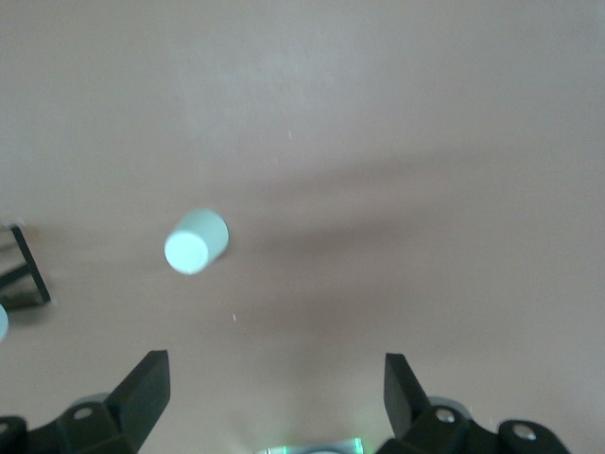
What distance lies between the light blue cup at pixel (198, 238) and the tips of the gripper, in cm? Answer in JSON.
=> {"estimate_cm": 32.5}
